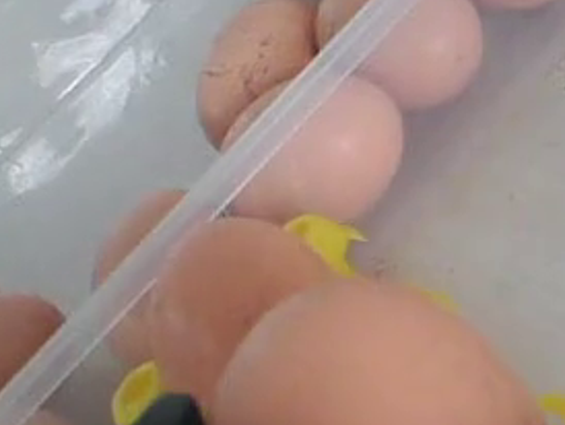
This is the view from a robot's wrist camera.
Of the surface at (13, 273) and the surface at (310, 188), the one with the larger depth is the surface at (13, 273).
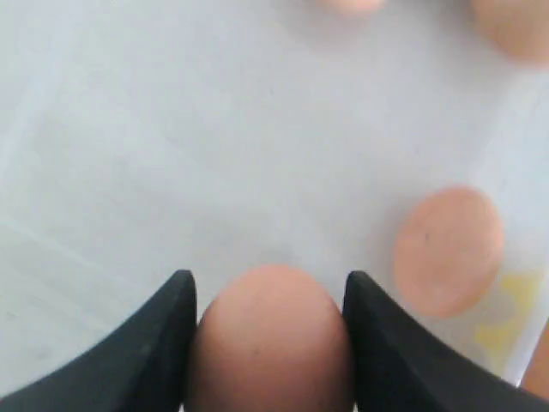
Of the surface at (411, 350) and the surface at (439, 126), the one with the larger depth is the surface at (439, 126).
